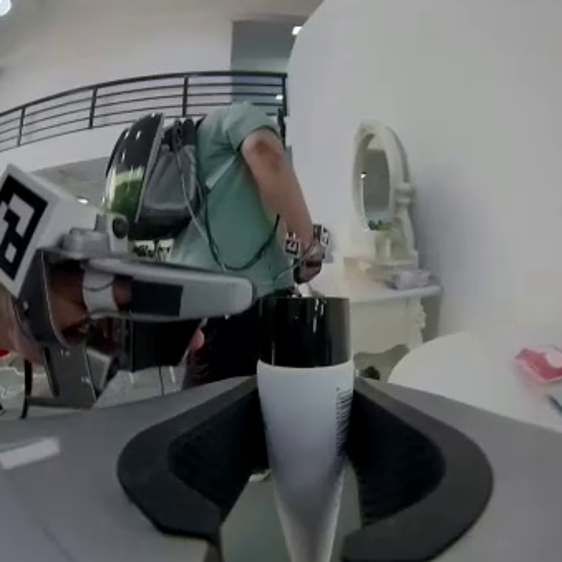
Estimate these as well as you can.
the black cap seen at column 302, row 330 real width ... 3 cm.
depth reading for the red packet ... 28 cm.
depth reading for the black cap seen at column 302, row 330 ... 8 cm.
